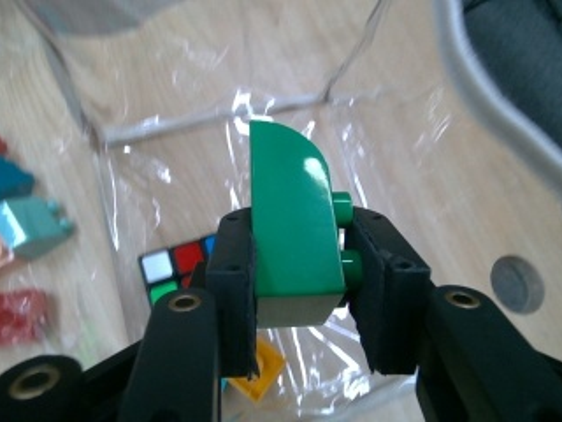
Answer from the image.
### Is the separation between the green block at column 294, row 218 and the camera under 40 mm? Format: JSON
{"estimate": false}

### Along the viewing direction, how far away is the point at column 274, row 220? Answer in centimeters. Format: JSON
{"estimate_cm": 9.3}

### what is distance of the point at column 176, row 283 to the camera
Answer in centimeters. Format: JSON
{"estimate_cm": 21.3}

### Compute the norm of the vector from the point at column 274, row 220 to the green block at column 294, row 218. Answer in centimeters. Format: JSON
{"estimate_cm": 0.5}

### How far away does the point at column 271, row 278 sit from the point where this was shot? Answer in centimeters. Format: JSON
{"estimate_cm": 8.5}

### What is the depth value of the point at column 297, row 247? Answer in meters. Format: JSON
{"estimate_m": 0.089}

